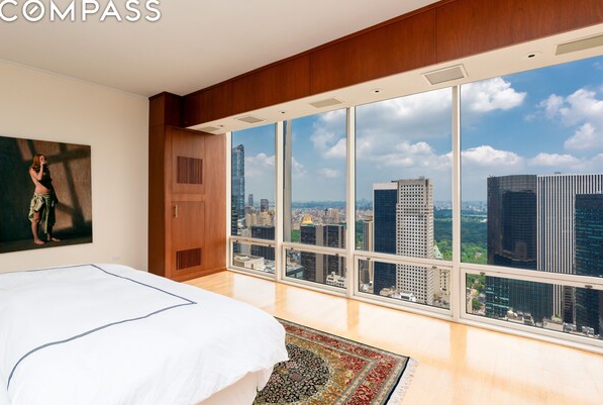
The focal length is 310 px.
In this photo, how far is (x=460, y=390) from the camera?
216 centimetres

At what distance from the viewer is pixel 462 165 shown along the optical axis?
11.1ft

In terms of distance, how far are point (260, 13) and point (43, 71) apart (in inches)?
122

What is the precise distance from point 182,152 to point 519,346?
192 inches

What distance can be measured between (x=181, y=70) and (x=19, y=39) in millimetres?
1556

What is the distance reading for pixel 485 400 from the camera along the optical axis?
205 centimetres

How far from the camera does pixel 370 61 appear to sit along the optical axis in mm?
2908

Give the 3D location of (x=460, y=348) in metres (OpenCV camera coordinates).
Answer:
(1.40, 1.29, 2.72)

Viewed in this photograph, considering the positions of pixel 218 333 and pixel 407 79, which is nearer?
pixel 218 333

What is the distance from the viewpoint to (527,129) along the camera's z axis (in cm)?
303

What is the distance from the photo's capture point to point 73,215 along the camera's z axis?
4092 millimetres

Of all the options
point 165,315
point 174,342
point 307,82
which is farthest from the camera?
point 307,82

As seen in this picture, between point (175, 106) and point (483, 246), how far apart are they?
464cm

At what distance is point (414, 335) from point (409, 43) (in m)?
2.72

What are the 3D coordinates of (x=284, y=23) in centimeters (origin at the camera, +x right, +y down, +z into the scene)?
(-16, -168, 283)

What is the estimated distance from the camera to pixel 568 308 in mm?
2838

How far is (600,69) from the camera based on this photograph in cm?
271

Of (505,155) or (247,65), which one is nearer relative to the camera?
(505,155)

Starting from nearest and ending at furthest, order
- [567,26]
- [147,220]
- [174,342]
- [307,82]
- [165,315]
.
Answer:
1. [174,342]
2. [165,315]
3. [567,26]
4. [307,82]
5. [147,220]

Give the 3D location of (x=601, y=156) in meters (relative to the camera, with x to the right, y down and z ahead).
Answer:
(2.65, -0.41, 2.70)

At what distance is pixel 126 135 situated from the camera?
4656mm

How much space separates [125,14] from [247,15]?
1.09 m

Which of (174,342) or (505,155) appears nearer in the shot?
(174,342)
